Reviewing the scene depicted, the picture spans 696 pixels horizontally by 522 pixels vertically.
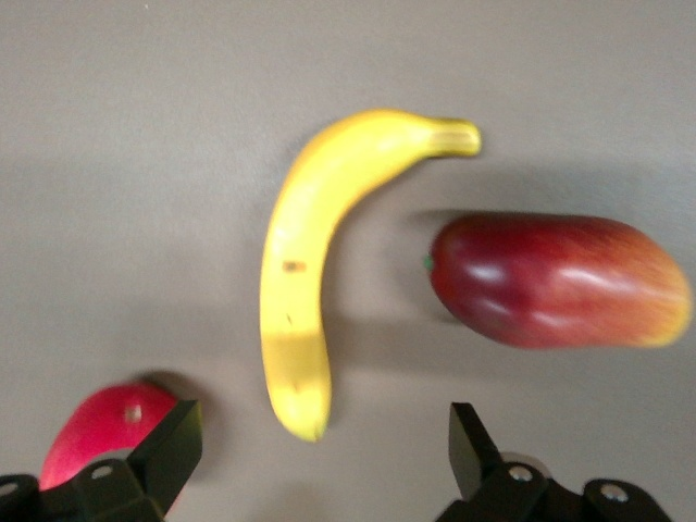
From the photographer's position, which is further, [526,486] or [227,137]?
[227,137]

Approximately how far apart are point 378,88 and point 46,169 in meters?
0.199

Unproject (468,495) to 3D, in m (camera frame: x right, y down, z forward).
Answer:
(0.033, 0.066, 0.120)

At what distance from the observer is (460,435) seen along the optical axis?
0.135m

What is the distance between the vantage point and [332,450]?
0.263m

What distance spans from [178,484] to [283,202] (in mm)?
123

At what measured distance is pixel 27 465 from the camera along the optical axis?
0.286m

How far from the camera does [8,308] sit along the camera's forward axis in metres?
0.265

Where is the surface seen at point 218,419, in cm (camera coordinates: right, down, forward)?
(-8.5, 9.7, 26.6)

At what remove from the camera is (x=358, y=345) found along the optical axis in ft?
0.815

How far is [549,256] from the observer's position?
17.5 centimetres

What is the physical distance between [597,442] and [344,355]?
158mm

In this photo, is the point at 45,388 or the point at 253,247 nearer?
the point at 253,247

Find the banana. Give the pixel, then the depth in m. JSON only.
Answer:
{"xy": [299, 261], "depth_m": 0.205}

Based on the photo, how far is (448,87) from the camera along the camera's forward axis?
21.8 cm

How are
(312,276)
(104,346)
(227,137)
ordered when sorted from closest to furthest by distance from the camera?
(312,276) → (227,137) → (104,346)

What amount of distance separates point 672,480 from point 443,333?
0.161 meters

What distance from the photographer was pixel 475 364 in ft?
0.800

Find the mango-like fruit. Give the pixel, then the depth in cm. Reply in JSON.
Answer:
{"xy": [560, 277], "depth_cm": 17.4}
